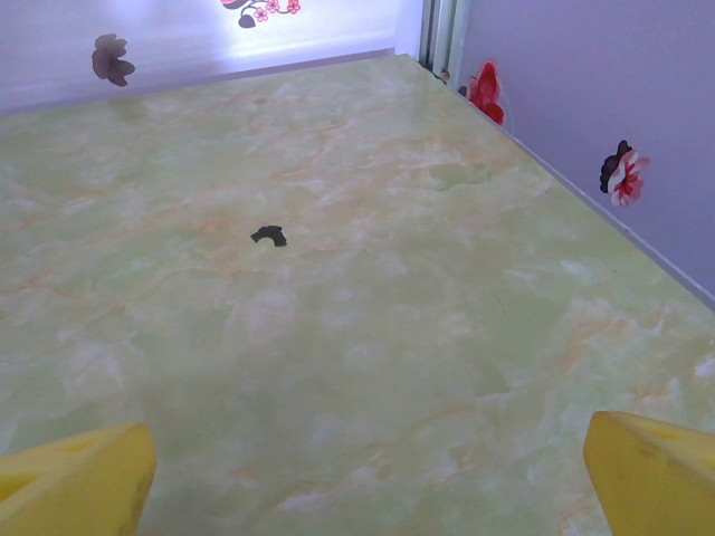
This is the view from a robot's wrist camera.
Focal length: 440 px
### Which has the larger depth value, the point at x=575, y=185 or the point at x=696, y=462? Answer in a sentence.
It would be the point at x=575, y=185.

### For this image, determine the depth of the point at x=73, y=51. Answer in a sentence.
The point at x=73, y=51 sits about 358 mm away.

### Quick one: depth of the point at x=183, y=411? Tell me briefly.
Roughly 174 mm.

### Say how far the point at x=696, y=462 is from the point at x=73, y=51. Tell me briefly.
463 mm or so.

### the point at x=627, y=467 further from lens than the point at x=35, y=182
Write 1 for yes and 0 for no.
0

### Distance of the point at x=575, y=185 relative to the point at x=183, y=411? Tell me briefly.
About 331 mm, straight-line.

